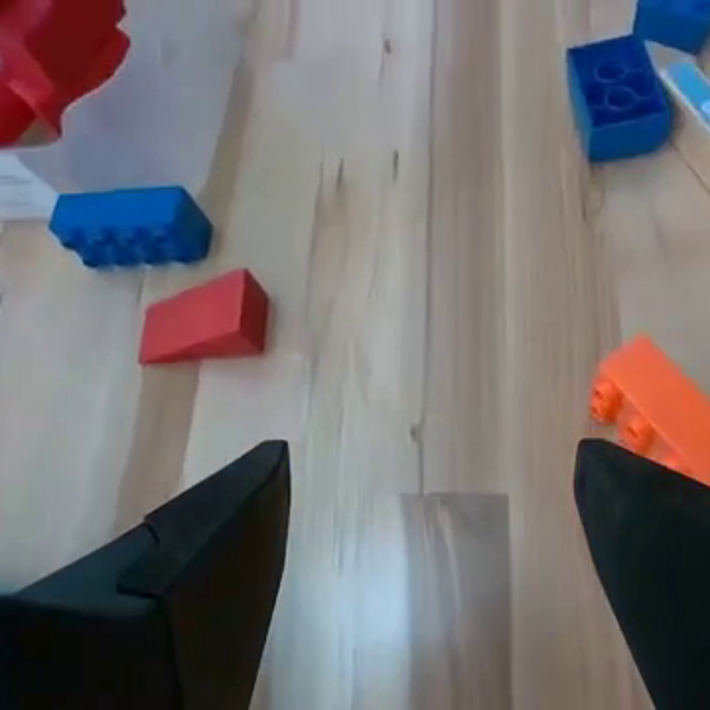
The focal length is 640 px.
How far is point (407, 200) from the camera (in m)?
0.294
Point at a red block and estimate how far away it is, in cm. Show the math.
Position in the image: (206, 324)
Endpoints: (200, 286), (206, 358)
Span in the image = √((206 − 200)² + (358 − 286)²) = 72 px
Actual span ≈ 3.2 cm
Distance from the camera = focal length × actual span ÷ span in the image = 640 × 3.2 ÷ 72 = 28.4 cm
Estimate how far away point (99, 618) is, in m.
0.047
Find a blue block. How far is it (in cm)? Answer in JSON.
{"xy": [624, 111], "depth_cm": 26.2}
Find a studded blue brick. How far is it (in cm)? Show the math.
Position in the image: (127, 227)
Endpoints: (54, 232), (210, 222)
Span in the image = √((210 − 54)² + (232 − 222)²) = 156 px
Actual span ≈ 6.9 cm
Distance from the camera = focal length × actual span ÷ span in the image = 640 × 6.9 ÷ 156 = 28.3 cm
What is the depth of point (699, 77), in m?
0.257
